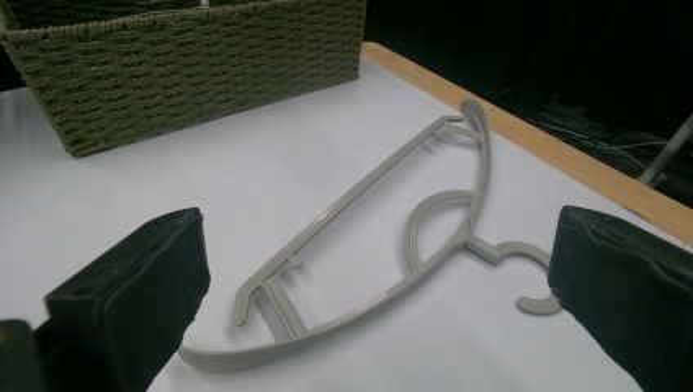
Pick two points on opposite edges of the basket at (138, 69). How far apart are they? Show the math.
True size ≈ 37.0 cm
Opposite edges: (25, 78), (353, 78)
Apparent size = 353 - 25 = 328 px
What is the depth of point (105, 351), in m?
0.056
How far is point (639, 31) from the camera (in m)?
1.544
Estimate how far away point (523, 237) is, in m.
0.316
